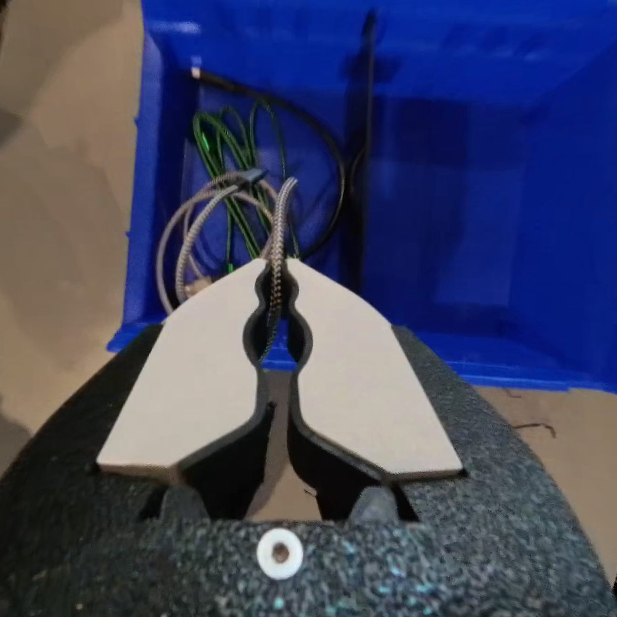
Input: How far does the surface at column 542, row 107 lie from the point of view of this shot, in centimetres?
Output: Roughly 28.8 centimetres
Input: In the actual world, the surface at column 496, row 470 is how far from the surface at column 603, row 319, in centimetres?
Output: Roughly 21.4 centimetres
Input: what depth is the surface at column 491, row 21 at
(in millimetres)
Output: Roughly 220 millimetres
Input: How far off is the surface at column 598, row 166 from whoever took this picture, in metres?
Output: Roughly 0.240 metres
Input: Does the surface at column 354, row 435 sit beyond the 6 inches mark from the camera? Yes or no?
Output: No
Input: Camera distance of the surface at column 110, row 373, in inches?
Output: Roughly 3.1 inches
